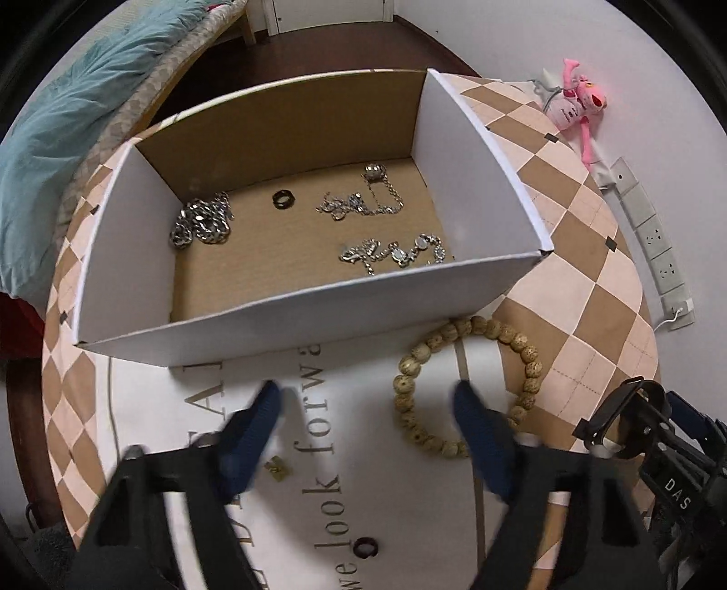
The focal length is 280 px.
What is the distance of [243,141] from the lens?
130 millimetres

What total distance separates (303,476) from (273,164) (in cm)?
18.0

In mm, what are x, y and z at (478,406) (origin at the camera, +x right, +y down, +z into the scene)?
(41, 35, 90)

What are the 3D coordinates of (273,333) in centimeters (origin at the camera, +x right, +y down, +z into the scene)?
(-3.3, 0.9, 9.8)

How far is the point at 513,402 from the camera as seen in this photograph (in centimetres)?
12.6

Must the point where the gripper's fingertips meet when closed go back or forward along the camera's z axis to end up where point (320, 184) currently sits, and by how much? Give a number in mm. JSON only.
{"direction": "forward", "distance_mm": 32}

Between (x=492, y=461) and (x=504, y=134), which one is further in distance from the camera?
(x=504, y=134)

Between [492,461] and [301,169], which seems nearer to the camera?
[492,461]

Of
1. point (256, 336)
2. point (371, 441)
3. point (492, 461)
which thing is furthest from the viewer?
point (371, 441)

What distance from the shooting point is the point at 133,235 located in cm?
10.7

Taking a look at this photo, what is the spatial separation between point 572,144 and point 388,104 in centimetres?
75.3

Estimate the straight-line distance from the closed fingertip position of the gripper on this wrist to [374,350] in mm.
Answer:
16

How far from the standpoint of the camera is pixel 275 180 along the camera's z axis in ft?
0.536

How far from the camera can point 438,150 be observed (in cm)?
13.0

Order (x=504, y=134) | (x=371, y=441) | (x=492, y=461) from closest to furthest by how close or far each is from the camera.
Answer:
(x=492, y=461)
(x=371, y=441)
(x=504, y=134)

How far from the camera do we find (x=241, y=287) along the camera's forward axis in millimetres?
144

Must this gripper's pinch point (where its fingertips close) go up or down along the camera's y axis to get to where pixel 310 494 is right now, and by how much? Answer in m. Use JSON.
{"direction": "down", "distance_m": 0.056}

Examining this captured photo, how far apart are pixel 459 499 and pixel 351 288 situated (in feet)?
0.399

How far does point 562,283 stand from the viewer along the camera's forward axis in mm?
145

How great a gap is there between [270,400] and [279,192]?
125mm

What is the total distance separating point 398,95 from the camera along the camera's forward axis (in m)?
0.122

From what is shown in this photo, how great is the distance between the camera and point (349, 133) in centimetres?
14.3

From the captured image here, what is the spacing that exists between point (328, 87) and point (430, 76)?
5.4 cm

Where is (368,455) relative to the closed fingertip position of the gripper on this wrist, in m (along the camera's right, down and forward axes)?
(0.002, 0.035, -0.011)

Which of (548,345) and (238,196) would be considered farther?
(238,196)

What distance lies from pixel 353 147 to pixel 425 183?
5.1cm

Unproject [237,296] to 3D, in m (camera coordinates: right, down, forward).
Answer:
(-0.070, -0.007, 0.142)
